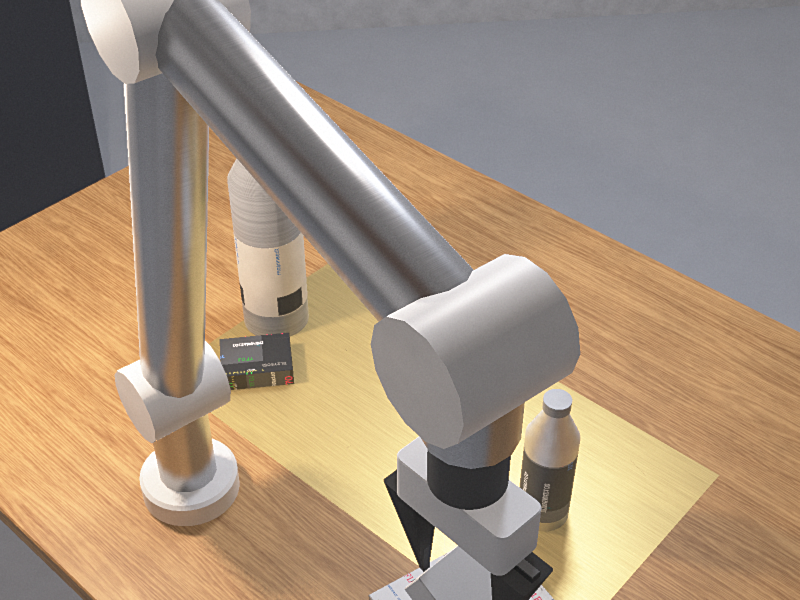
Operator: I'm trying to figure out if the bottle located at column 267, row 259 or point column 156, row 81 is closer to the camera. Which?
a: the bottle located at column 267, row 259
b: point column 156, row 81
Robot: b
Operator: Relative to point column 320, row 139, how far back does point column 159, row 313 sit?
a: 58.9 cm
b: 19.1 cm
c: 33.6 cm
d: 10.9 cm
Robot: c
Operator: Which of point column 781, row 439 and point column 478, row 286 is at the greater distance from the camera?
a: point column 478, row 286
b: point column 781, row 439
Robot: b
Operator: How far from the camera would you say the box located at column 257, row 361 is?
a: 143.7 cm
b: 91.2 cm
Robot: a
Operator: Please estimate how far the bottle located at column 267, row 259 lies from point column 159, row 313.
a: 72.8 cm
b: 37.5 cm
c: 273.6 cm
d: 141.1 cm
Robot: b
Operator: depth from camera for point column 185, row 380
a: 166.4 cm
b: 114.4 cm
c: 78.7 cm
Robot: b
